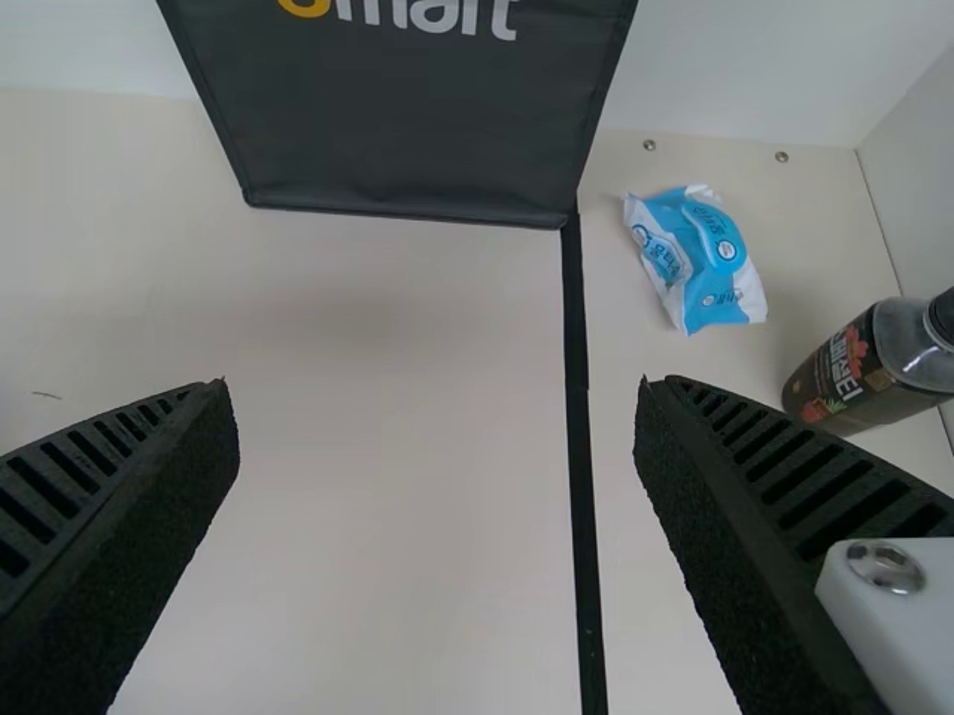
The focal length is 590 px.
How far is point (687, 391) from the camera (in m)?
0.107
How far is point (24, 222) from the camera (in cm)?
50.2
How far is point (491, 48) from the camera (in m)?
0.382
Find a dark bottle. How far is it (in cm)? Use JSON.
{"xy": [883, 371], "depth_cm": 36.9}
